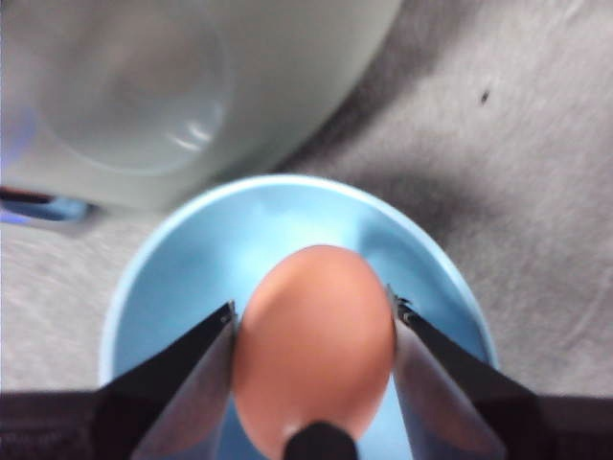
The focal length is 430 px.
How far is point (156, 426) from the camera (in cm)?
8.5
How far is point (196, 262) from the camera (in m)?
0.16
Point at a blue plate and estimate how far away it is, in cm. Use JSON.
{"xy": [207, 258], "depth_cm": 16.3}
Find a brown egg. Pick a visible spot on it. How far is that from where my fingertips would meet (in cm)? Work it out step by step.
Where the fingertips would meet: at (313, 312), depth ≈ 13.4 cm
Brown egg: at (313, 352), depth ≈ 10.1 cm
Ahead = object depth - fingertip depth = 10.1 - 13.4 = -3.3 cm
Right of the fingertips ≈ 0.0 cm
Down from the fingertips ≈ 0.3 cm
Total distance = sqrt(ahead^2 + right^2 + down^2) = sqrt((-3.3)^2 + 0.0^2 + 0.3^2) = 3.3 cm
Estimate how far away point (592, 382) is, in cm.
15.2
